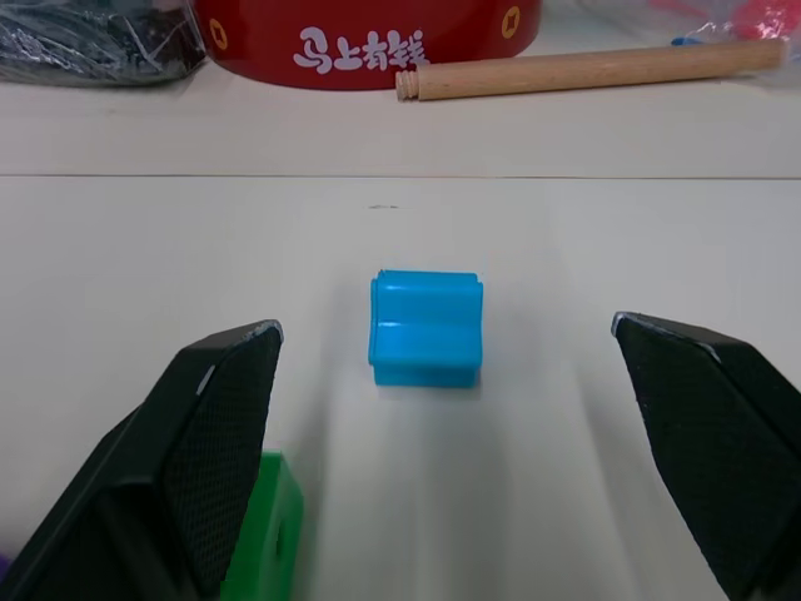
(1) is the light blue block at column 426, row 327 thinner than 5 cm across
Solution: yes
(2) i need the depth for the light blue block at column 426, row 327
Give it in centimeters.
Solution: 12.5 cm
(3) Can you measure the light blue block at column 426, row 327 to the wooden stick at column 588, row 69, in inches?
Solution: 7.3 in
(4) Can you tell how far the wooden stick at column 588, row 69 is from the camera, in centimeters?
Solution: 23.8 cm
